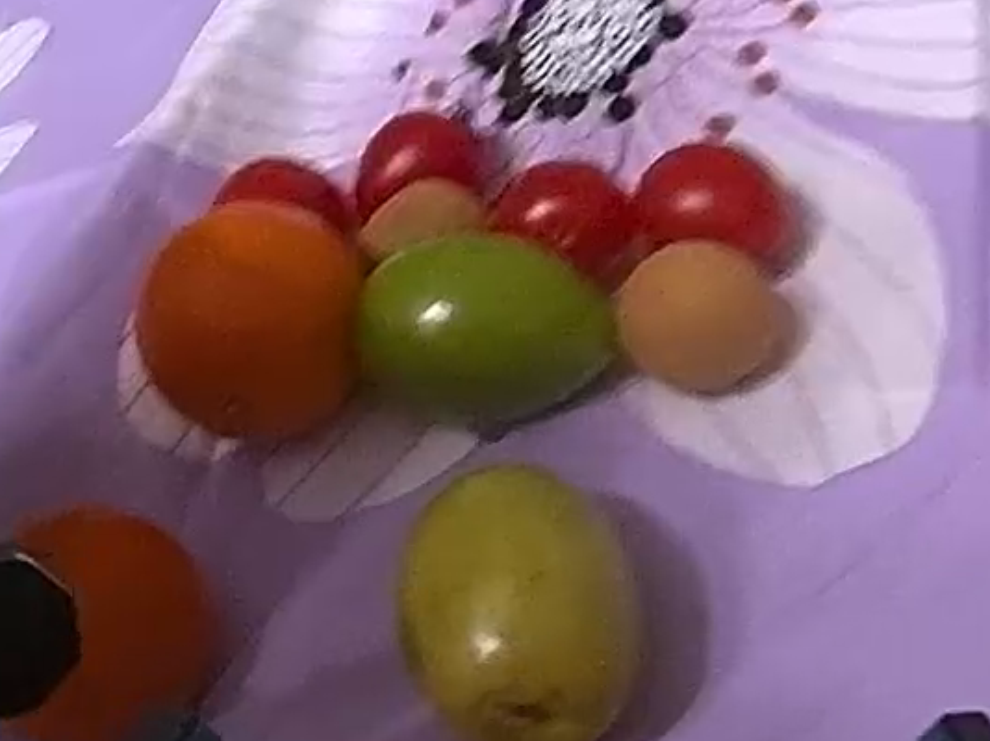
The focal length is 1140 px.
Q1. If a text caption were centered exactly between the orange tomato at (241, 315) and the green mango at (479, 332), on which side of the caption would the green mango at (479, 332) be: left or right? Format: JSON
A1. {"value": "right"}

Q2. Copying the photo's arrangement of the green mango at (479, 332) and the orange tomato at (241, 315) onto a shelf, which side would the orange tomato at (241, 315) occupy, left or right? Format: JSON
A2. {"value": "left"}

